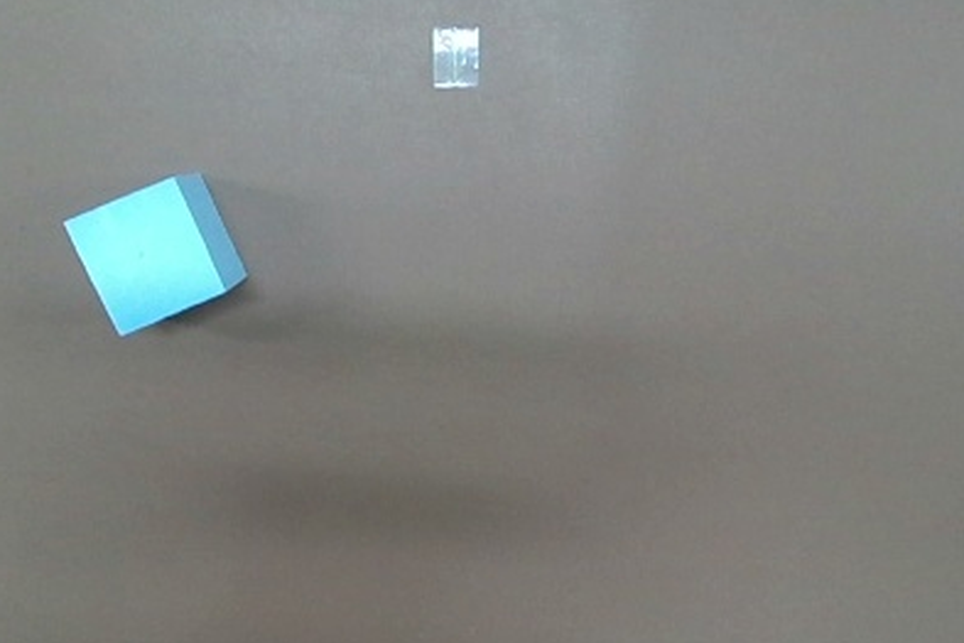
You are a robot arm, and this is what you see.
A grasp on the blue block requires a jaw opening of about 7.3 cm.
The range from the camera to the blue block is 46.8 cm.
